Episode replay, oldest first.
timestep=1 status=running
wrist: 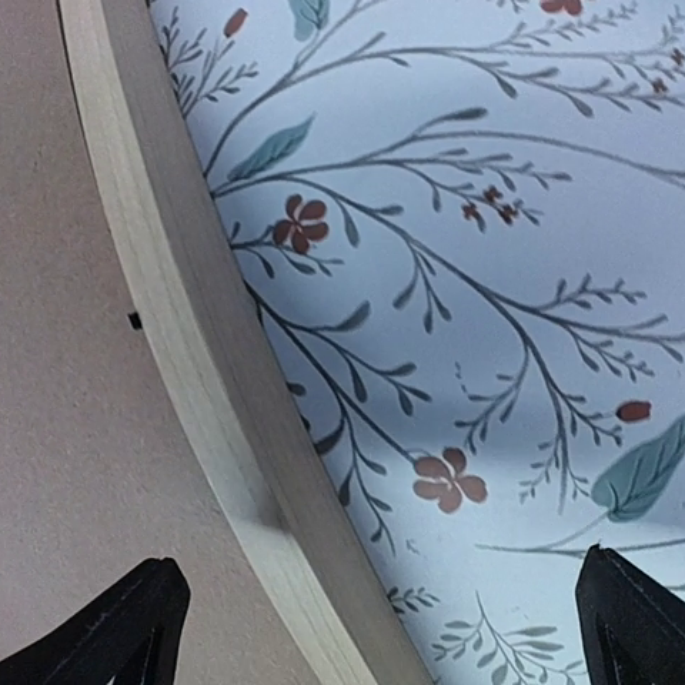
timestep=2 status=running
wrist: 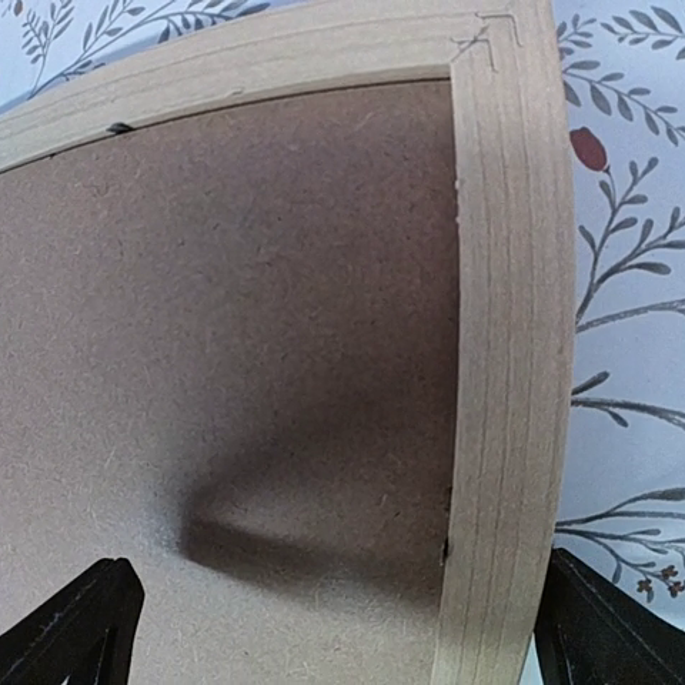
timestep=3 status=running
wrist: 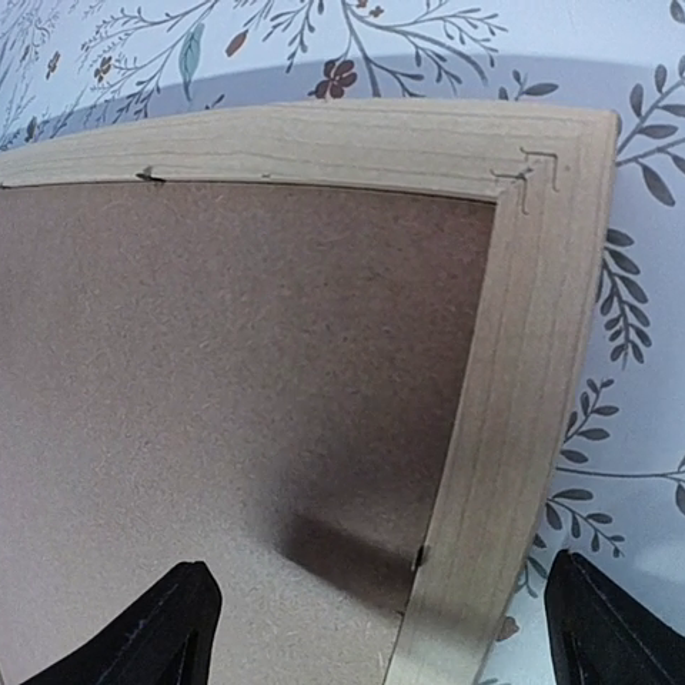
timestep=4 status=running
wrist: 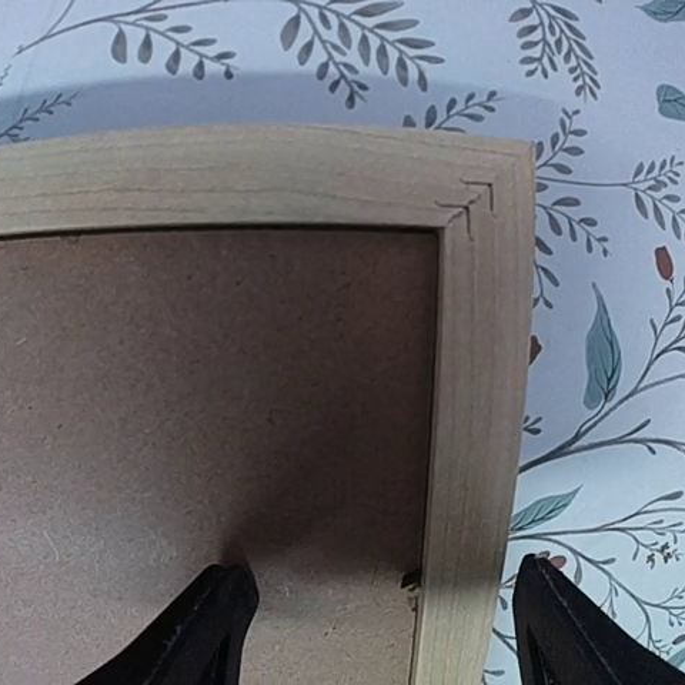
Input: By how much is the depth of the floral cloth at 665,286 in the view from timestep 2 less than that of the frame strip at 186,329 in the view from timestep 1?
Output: 2.5 cm
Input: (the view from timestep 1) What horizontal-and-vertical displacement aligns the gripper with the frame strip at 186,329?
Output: 4.3 cm to the left, 4.5 cm up
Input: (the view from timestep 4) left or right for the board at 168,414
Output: left
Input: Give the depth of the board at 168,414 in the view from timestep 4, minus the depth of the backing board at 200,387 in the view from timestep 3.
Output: -3.5 cm
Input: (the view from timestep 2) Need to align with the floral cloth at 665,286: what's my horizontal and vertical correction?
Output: 6.6 cm to the right, 6.3 cm up
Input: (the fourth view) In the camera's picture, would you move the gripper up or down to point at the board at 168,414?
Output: up
